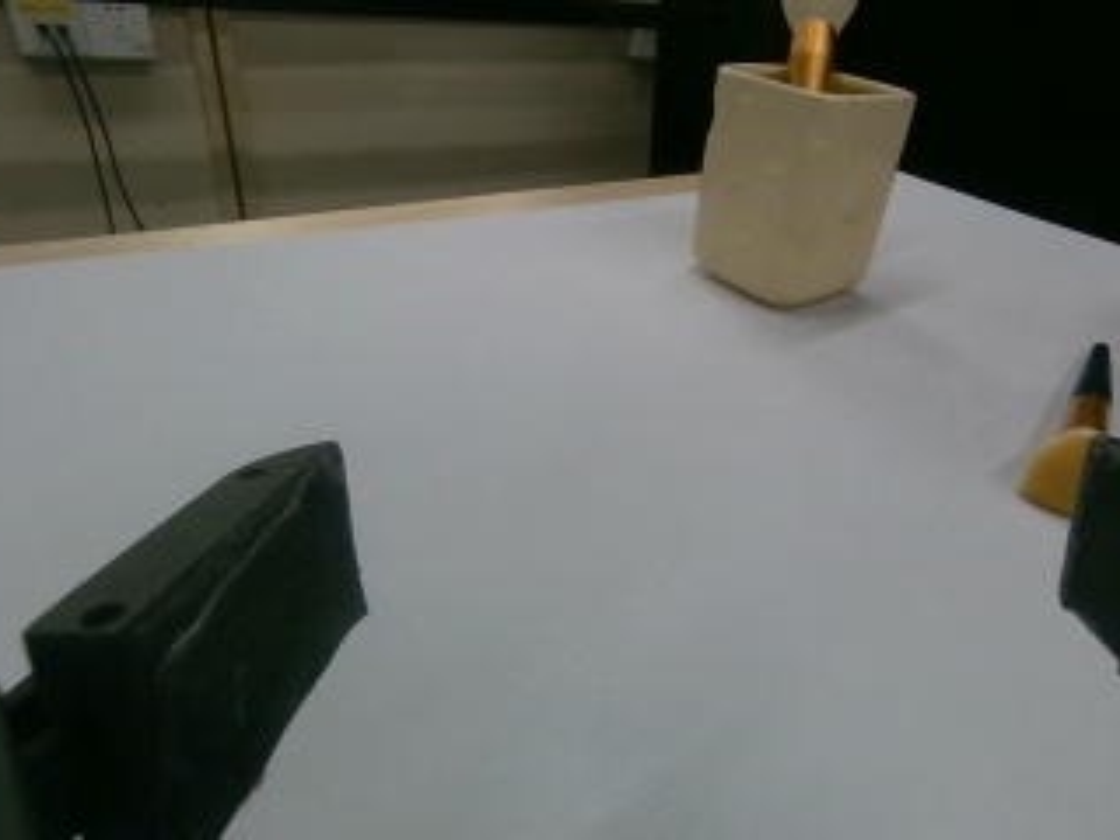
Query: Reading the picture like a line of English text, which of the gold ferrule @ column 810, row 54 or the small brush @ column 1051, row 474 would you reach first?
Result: the gold ferrule
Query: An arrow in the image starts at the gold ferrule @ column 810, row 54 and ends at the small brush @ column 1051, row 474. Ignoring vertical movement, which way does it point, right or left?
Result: right
